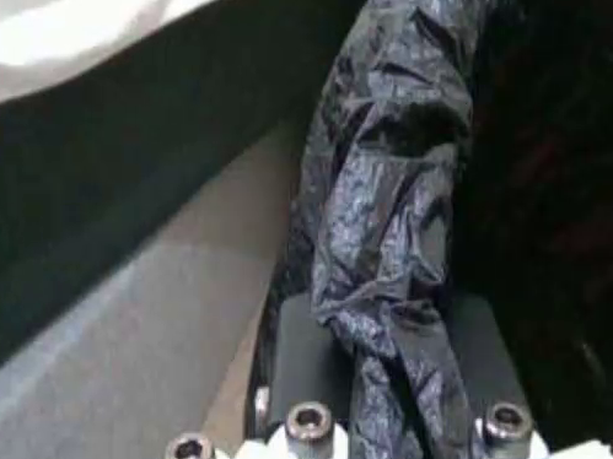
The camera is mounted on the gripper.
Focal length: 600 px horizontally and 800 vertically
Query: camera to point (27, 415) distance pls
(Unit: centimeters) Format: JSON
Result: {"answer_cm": 40.3}
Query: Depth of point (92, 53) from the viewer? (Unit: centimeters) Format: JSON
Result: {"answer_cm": 39.9}
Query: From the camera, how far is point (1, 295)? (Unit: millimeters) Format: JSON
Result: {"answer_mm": 397}
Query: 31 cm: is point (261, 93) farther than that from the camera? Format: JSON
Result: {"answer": true}
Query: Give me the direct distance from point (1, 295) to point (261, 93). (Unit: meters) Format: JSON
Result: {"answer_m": 0.325}
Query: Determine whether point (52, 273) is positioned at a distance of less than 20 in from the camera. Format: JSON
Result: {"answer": true}
